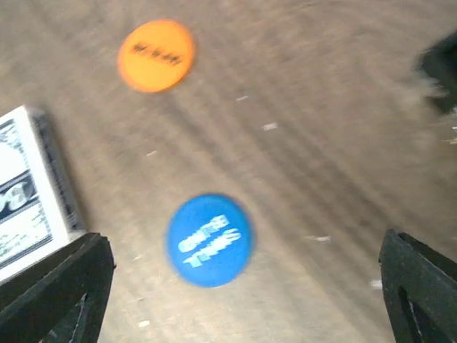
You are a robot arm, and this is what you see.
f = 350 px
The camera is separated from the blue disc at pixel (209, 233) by 19 cm.
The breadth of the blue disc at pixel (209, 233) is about 5 cm.
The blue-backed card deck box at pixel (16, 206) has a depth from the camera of 20 cm.
